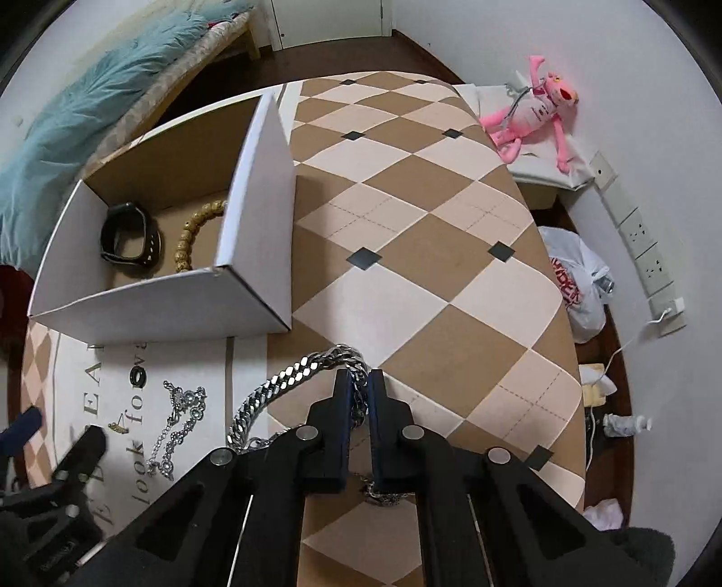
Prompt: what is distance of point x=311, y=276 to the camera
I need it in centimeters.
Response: Around 15.0 centimeters

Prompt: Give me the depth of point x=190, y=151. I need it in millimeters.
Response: Around 140 millimeters

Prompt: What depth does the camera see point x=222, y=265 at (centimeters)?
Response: Around 7.4 centimeters

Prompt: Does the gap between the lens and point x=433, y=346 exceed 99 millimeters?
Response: Yes

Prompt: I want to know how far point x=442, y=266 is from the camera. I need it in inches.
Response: Around 5.8 inches

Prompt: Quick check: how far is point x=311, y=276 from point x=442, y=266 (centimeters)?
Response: Around 7.2 centimeters

